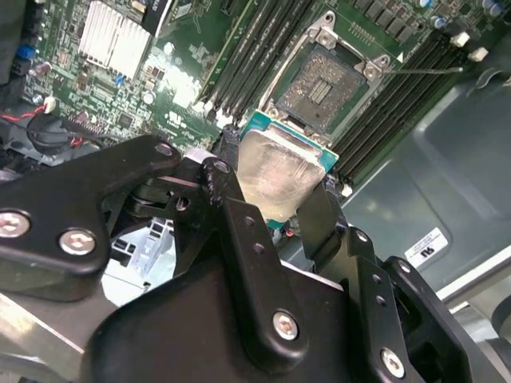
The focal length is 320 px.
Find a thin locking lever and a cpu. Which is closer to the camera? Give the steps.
Thin locking lever: at (428, 70), depth ≈ 25.0 cm
Cpu: at (280, 171), depth ≈ 14.4 cm
Compare the depths: 14.4 < 25.0
Closer to the camera: cpu
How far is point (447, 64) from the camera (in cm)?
24.6
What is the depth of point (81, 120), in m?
0.282
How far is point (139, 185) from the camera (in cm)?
9.7
